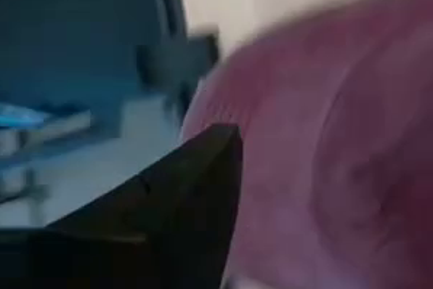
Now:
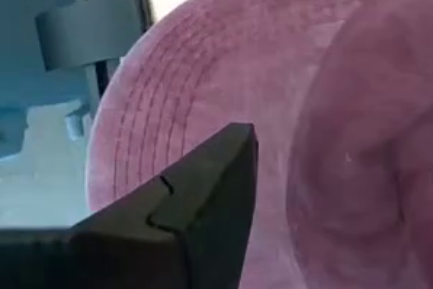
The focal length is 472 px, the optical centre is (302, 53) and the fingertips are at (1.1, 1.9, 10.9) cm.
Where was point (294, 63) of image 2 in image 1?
[319, 93]
